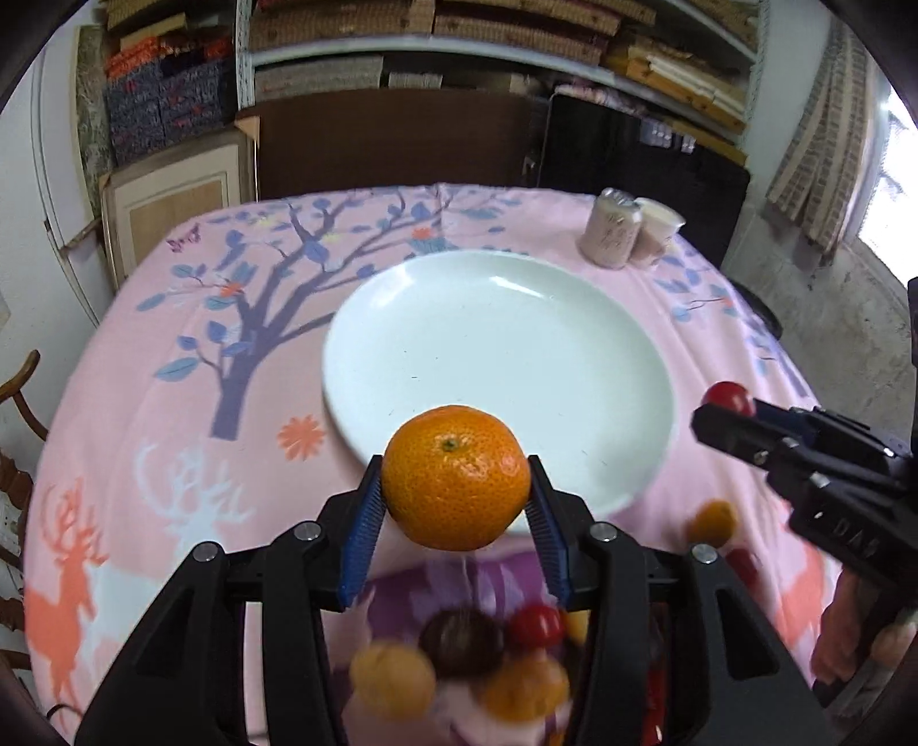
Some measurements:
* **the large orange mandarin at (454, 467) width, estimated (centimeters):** 4.3
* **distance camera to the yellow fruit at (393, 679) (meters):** 0.106
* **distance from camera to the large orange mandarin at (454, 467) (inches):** 3.6
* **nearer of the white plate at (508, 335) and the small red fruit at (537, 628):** small red fruit
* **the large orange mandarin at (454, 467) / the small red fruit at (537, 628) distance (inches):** 4.5
